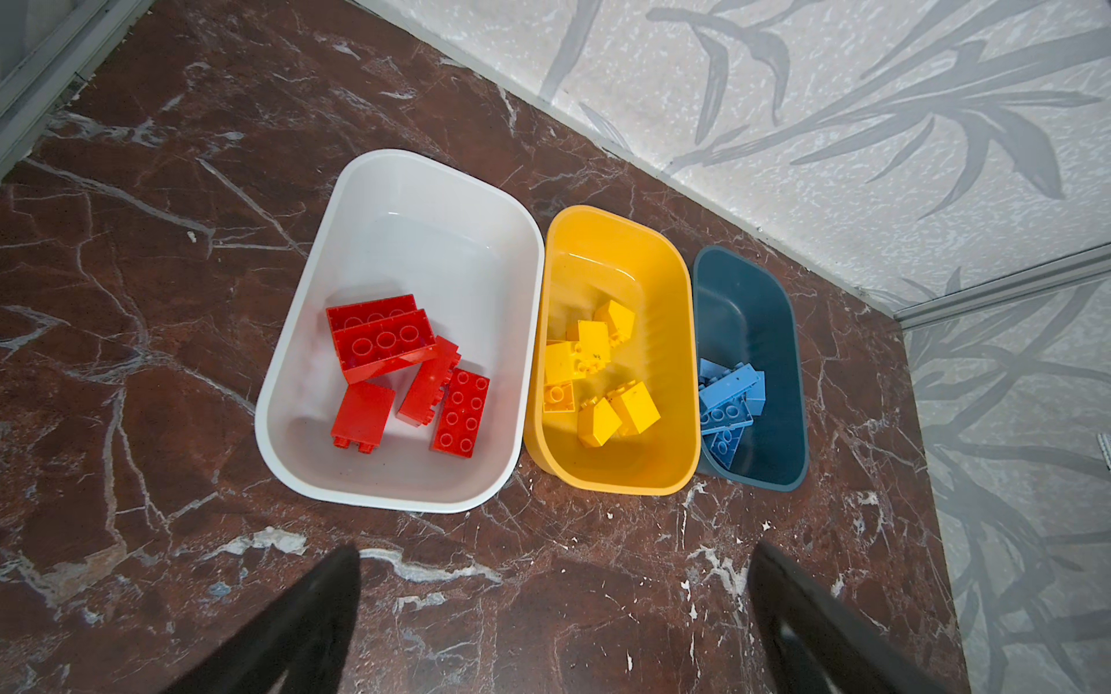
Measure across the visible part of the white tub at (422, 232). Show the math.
Actual size ~ 16.4 cm
Edges: (292, 301), (527, 383)
Size in the image = sqrt((527 - 292)**2 + (383 - 301)**2) = 249 px
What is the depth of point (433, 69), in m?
0.424
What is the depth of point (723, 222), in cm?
58.2
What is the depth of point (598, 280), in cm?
43.9
